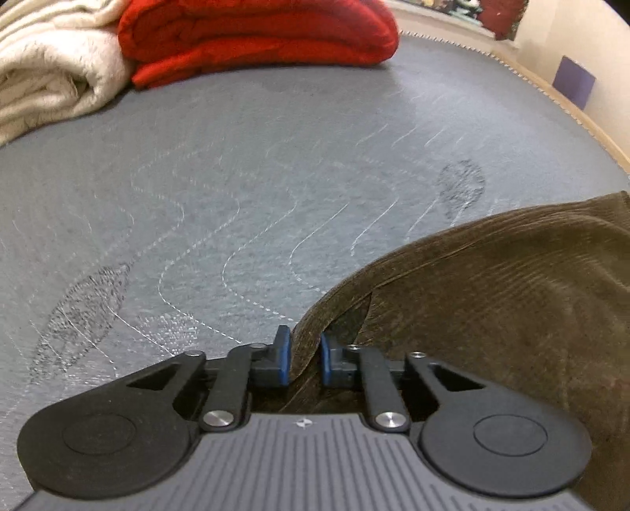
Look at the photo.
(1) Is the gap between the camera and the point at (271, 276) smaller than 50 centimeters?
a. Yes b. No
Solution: a
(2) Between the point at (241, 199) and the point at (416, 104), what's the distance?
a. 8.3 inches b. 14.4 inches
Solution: b
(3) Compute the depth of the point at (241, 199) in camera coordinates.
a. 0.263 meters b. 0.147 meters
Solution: a
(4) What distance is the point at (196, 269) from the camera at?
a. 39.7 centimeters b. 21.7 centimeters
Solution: b
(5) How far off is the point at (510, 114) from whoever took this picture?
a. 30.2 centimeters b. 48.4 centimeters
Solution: b
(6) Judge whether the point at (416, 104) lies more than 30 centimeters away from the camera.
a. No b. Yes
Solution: b
